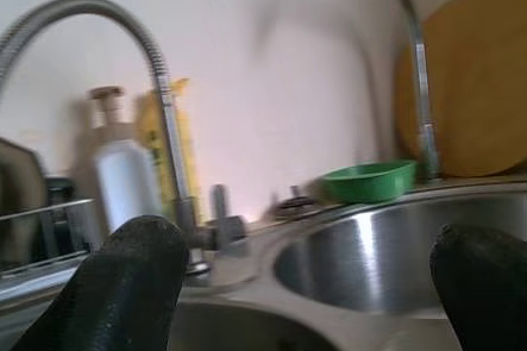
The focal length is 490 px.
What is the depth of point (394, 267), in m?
0.630
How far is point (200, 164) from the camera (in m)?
0.606
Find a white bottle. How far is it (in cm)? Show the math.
Position in the image: (129, 185)
Opposite edges: (94, 162), (148, 150)
Apparent size = √((148 - 94)² + (162 - 150)²) = 55 px
Physical size ≈ 5.3 cm
Distance from the camera = focal length · physical size / apparent size = 490 · 5.3 / 55 = 47.2 cm
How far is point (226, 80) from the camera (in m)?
0.632
